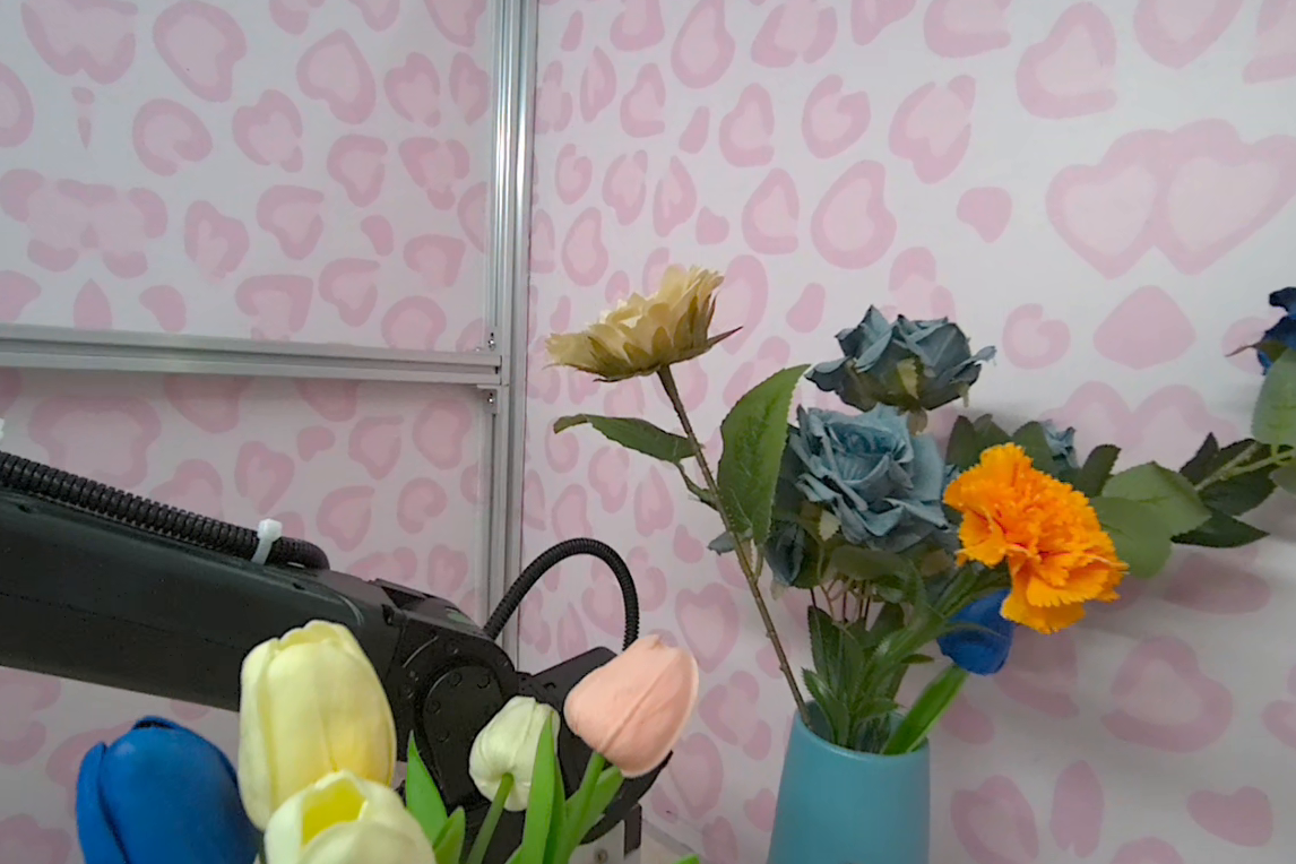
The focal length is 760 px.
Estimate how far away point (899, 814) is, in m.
0.38
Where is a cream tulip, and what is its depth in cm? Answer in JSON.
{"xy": [330, 836], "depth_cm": 14.1}
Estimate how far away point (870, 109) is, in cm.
55.6
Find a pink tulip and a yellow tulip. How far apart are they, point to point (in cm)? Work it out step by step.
Pink tulip: at (631, 705), depth ≈ 24.5 cm
Yellow tulip: at (314, 709), depth ≈ 16.9 cm
Offset across the image ≈ 7.3 cm
Depth offset = 24.5 - 16.9 = 7.6 cm
Total distance = √(offset across the image² + depth offset²) = √(7.3² + 7.6²) = 10.5 cm
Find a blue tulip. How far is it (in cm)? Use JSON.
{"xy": [164, 827], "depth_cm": 16.5}
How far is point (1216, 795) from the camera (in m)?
0.42
